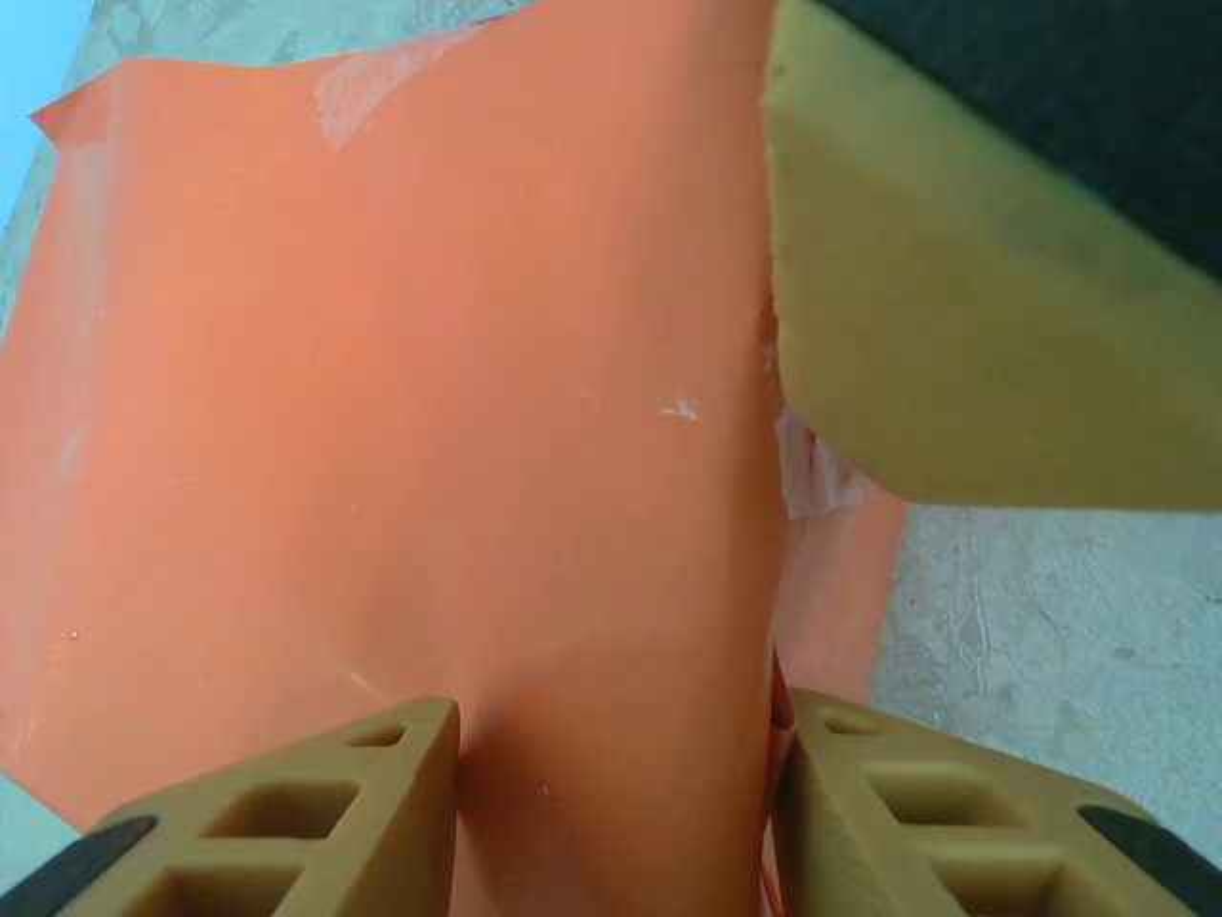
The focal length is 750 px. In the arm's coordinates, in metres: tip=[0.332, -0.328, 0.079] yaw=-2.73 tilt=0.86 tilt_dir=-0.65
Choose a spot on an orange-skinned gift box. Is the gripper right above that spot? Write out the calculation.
Orange-skinned gift box: at (384, 383)
Where the gripper would land: (609, 725)
Gap right in the picture ≈ -0.031 m
Gap up in the picture ≈ 0.046 m
Picture right, in the arm's axes = (cos(yaw), sin(yaw)) = (cos(-2.73), sin(-2.73)) = (-0.916, -0.400)
Picture up, in the arm's axes = (-sin(yaw), cos(yaw)) = (0.400, -0.916)
Move = gap right × picture right + gap up × picture up = -0.031 × (-0.916, -0.400) + 0.046 × (0.400, -0.916) = (0.047, -0.030) m
Target = tip + move = (0.332, -0.328) + (0.047, -0.030) = (0.379, -0.358) m
Distance to move = √(0.047² + (-0.030)²) = 0.056 m
Lined up (within 0.02 m)? 0.056 ≥ 0.02, so no
